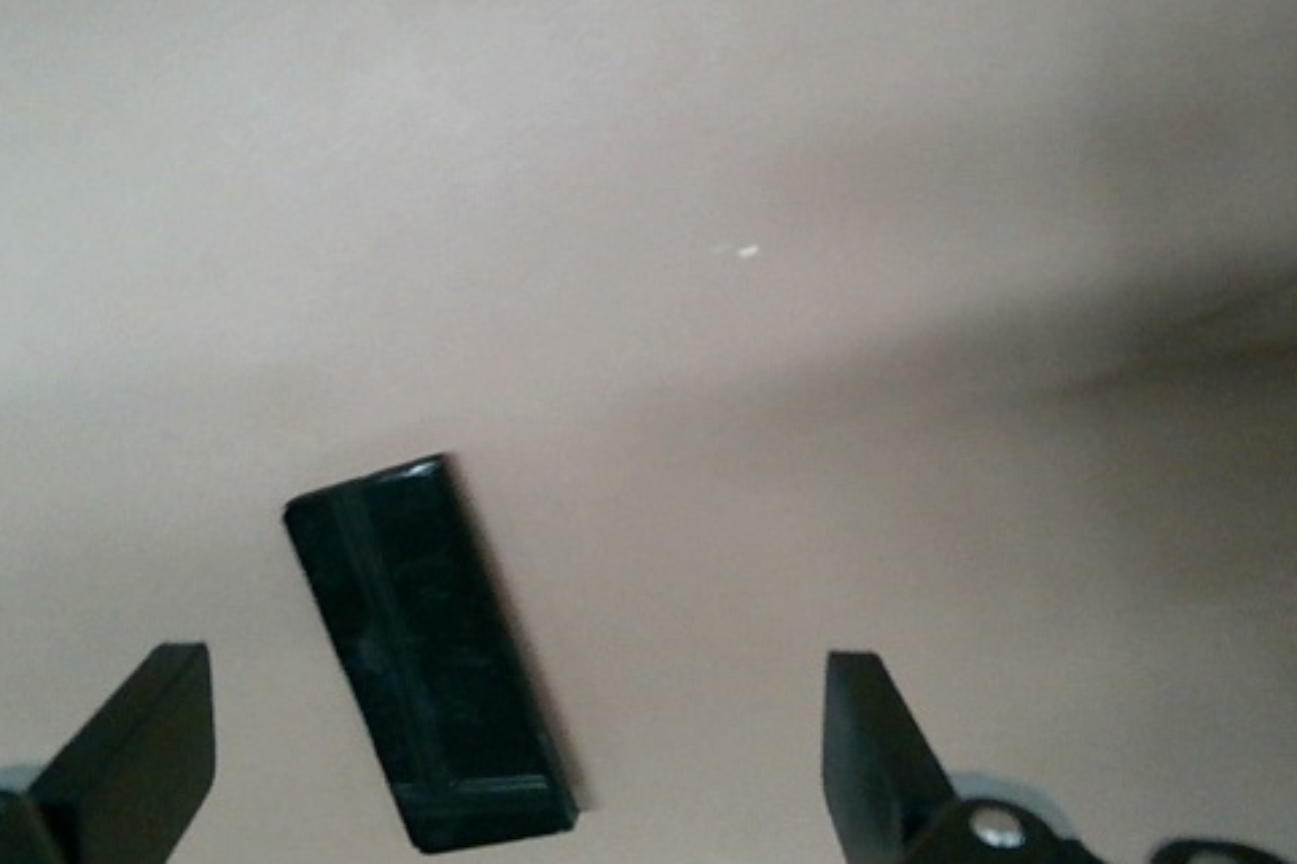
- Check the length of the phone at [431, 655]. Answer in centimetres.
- 16.1 centimetres
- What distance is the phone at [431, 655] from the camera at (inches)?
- 16.0 inches
